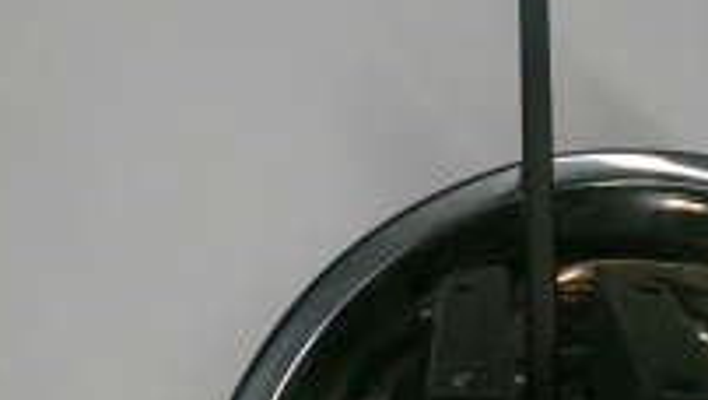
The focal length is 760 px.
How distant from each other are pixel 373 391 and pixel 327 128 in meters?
0.105

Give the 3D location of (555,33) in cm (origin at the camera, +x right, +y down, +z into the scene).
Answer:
(5.9, -4.9, 22.3)

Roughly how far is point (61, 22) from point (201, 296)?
0.114 m

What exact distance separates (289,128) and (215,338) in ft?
0.211

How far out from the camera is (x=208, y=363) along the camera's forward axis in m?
0.188

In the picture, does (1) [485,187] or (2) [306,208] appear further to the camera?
(2) [306,208]

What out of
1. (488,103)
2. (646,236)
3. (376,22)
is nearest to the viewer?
(646,236)

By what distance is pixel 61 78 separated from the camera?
24.8 cm

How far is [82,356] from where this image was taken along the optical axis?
195 mm

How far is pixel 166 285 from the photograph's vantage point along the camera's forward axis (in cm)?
20.2

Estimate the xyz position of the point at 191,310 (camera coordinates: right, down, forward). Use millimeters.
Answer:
(-40, 28, 196)

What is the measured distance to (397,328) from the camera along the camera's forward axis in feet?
0.437

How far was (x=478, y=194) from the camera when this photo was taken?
136 mm

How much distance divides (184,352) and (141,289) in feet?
0.073

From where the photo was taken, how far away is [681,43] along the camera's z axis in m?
0.213

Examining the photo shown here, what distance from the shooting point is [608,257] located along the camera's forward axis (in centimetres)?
12.7

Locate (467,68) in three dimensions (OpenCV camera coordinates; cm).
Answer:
(3.3, -3.8, 22.2)

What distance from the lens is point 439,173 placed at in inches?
8.04

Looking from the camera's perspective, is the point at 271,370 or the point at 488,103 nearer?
the point at 271,370

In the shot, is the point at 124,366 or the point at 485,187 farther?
the point at 124,366

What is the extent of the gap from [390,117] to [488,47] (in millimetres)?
37

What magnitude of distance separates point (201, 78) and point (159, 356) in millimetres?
87

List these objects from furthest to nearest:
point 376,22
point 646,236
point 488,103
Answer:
point 376,22
point 488,103
point 646,236
